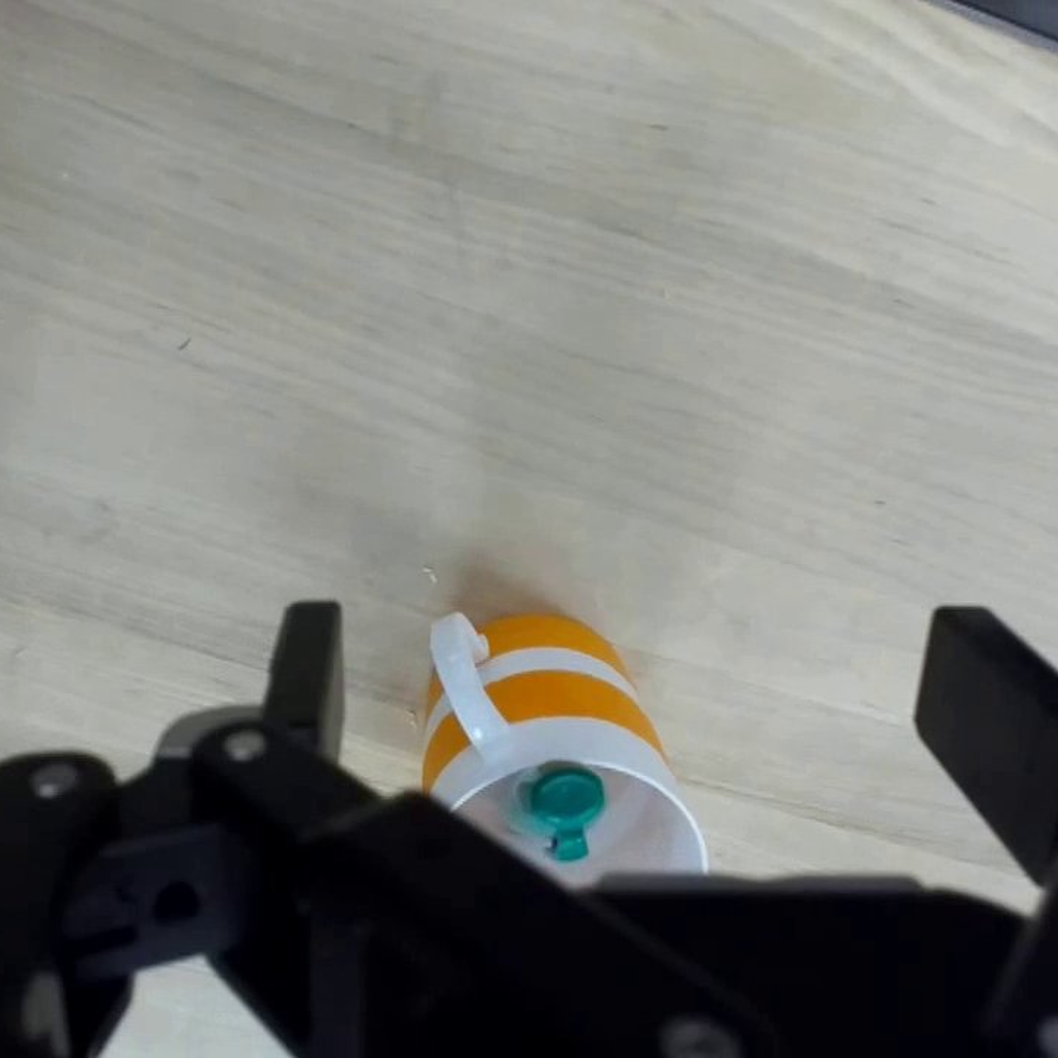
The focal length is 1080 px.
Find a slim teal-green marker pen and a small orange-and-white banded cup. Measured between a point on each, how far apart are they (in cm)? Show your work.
Slim teal-green marker pen: pixel (569, 801), depth ≈ 26.2 cm
Small orange-and-white banded cup: pixel (562, 700), depth ≈ 28.3 cm
Gap across the image ≈ 2.1 cm
Depth gap = 28.3 - 26.2 = 2.1 cm
Total distance = √(gap across the image² + depth gap²) = √(2.1² + 2.1²) = 3.0 cm
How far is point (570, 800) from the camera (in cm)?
26.2
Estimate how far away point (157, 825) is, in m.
0.110
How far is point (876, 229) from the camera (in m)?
0.291
